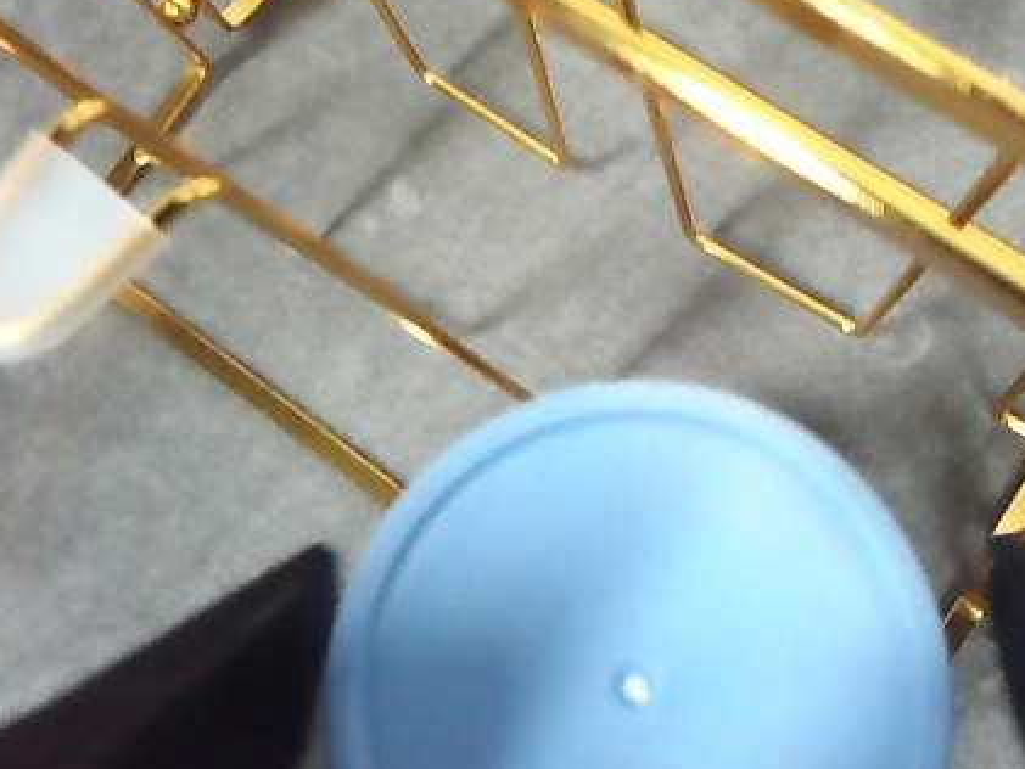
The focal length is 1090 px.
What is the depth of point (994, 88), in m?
0.09
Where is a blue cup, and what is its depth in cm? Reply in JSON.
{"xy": [639, 650], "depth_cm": 9.7}
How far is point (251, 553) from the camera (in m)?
0.25
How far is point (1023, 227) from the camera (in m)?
0.25
